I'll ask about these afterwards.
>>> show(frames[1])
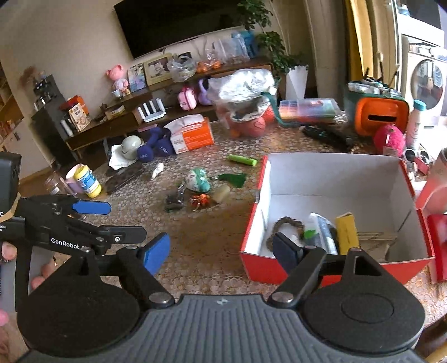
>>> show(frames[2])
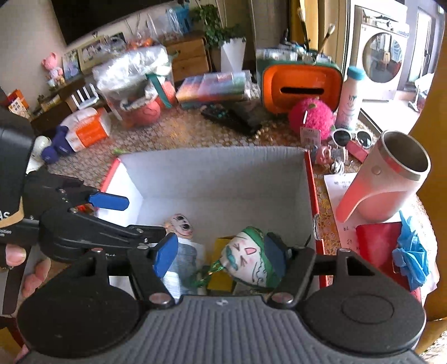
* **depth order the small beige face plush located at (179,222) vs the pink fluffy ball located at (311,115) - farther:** the pink fluffy ball
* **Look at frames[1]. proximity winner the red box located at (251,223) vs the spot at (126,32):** the red box located at (251,223)
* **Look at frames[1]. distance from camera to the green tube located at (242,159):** 556 mm
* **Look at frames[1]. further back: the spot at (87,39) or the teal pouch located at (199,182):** the spot at (87,39)
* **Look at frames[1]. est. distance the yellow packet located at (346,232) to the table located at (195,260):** 276 mm
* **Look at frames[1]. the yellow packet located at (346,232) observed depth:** 278 mm
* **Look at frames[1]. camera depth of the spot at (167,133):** 709 mm
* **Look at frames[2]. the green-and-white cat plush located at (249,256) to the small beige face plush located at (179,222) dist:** 132 mm
